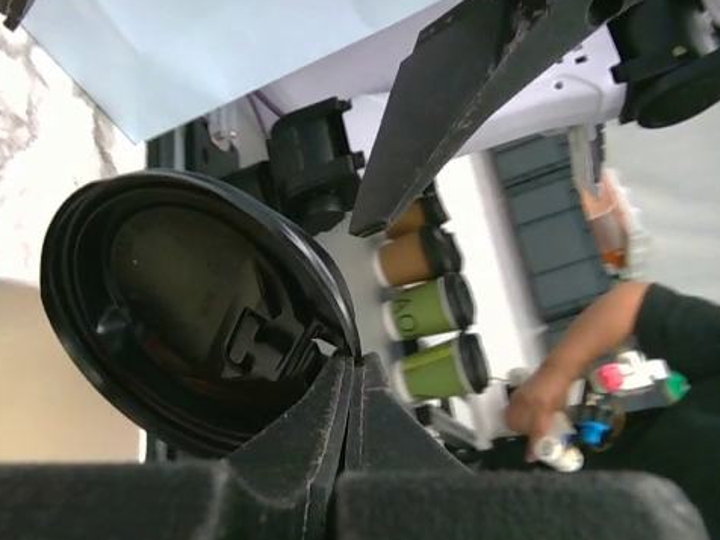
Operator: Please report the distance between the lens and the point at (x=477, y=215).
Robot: 248.0 centimetres.
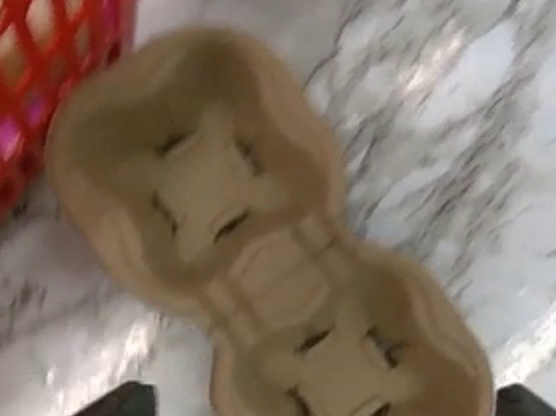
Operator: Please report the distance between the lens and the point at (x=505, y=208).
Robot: 39.6 centimetres.
